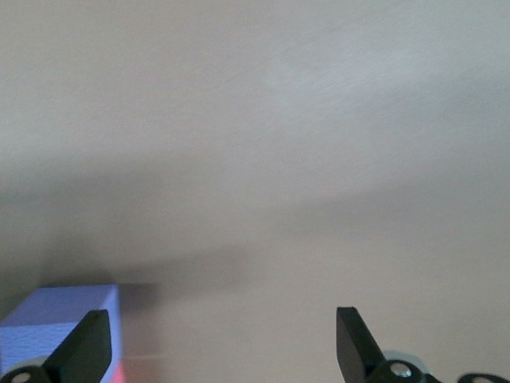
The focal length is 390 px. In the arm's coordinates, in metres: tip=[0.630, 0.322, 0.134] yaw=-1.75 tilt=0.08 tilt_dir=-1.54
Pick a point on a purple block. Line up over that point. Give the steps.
Purple block: at (41, 322)
Spot straight below the gripper: (220, 235)
Offset right in the picture ≈ -0.114 m
Offset up in the picture ≈ -0.039 m
Picture right, in the arm's axes = (cos(yaw), sin(yaw)) = (cos(-1.75), sin(-1.75)) = (-0.178, -0.984)
Picture up, in the arm's axes = (-sin(yaw), cos(yaw)) = (0.984, -0.178)
Move = offset right × picture right + offset up × picture up = -0.114 × (-0.178, -0.984) + (-0.039) × (0.984, -0.178) = (-0.018, 0.119) m
New position = tip + move = (0.630, 0.322) + (-0.018, 0.119) = (0.612, 0.441) m
Distance to move = √((-0.018)² + 0.119²) = 0.120 m
Lined up to begin with (within 0.02 m)? 0.120 ≥ 0.02, so no
